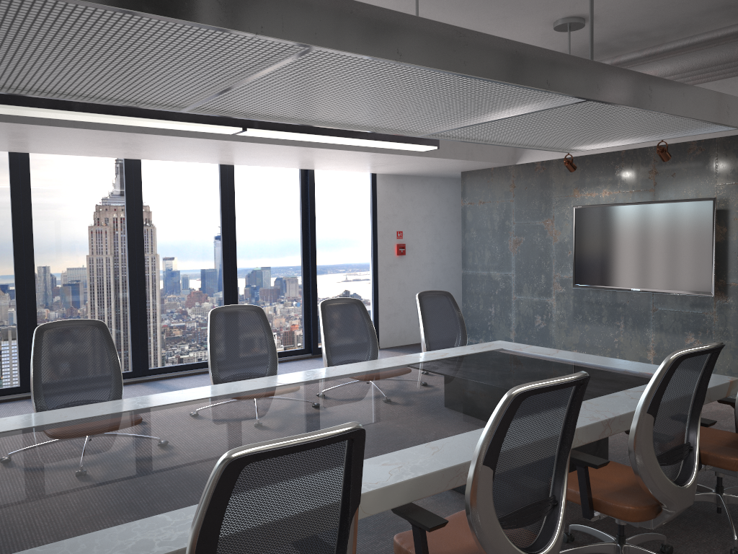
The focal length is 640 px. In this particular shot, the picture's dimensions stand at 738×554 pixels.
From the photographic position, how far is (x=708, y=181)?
6298 mm

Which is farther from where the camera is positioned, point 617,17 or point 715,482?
point 617,17

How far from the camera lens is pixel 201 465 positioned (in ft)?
8.12

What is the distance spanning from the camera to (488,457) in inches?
79.9

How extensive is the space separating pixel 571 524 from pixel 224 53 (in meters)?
3.02

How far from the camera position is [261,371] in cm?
441

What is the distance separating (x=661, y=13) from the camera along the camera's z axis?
5045 millimetres

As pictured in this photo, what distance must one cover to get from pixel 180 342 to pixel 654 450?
20.2 feet

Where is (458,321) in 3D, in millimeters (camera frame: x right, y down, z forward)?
(757, 377, 5435)

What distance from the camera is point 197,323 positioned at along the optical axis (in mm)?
7851

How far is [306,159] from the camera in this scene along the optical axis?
7346 mm

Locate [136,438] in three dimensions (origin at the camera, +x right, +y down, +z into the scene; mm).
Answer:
(-1032, 715, 2839)

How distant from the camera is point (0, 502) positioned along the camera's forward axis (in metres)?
2.15

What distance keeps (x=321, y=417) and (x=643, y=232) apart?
4.92 m

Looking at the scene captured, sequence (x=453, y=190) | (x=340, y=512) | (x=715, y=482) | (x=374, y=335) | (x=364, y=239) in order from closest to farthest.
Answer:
(x=340, y=512), (x=715, y=482), (x=374, y=335), (x=364, y=239), (x=453, y=190)

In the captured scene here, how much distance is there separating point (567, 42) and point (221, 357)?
13.5 feet

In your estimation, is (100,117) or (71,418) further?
(100,117)

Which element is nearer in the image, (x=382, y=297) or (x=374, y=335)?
(x=374, y=335)

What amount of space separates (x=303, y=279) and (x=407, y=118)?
5.15 meters

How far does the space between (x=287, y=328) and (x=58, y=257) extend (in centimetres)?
296

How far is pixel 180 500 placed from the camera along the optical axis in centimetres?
214

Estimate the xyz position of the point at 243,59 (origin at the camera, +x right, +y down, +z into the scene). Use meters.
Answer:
(-0.49, -0.84, 2.48)

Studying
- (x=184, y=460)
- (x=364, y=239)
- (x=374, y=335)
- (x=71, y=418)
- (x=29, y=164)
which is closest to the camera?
(x=184, y=460)
